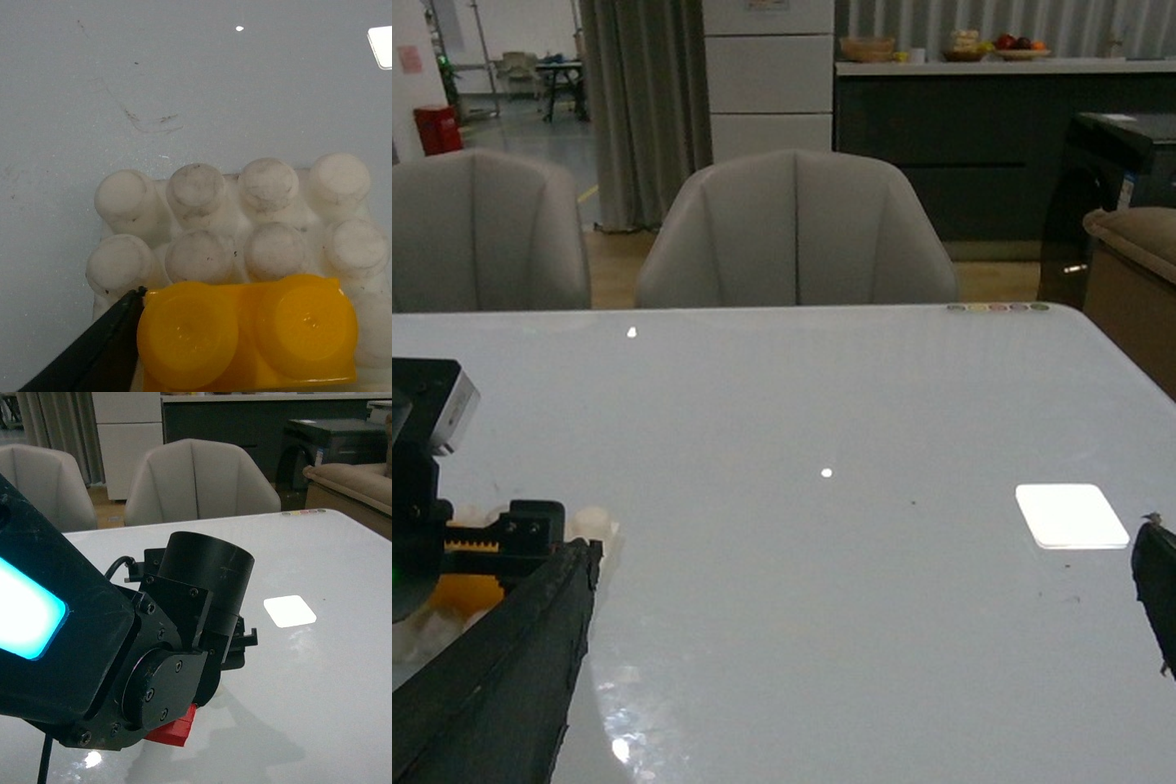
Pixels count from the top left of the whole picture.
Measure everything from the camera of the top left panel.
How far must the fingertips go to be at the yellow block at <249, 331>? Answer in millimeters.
15 millimeters

